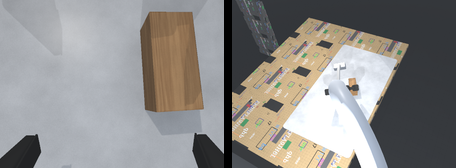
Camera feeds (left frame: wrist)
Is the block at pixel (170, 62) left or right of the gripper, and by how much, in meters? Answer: 0.042 m right.
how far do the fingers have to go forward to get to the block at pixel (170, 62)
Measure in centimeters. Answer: 5.2 cm.
